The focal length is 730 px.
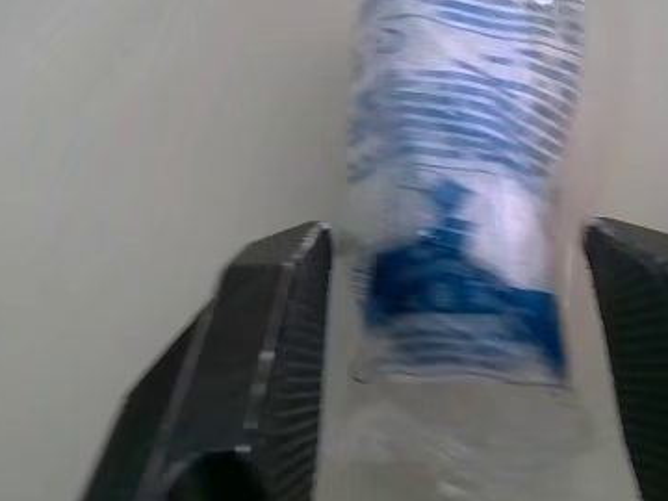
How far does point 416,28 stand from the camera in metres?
0.115

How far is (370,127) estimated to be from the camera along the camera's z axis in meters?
0.114

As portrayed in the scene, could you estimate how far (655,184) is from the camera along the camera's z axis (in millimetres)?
122

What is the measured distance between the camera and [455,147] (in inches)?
4.17

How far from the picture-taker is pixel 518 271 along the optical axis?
96mm

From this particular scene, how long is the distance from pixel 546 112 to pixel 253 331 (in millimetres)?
67

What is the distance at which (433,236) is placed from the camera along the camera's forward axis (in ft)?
0.328

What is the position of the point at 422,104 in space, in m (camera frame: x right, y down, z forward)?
(0.014, -0.023, 0.110)

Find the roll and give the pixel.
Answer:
(462,206)

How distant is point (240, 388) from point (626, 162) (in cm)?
8.9

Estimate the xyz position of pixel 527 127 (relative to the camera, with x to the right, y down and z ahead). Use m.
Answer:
(0.030, -0.019, 0.111)

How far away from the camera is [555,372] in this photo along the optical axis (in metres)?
0.094

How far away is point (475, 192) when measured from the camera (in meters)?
0.102

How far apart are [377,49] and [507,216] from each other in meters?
0.037
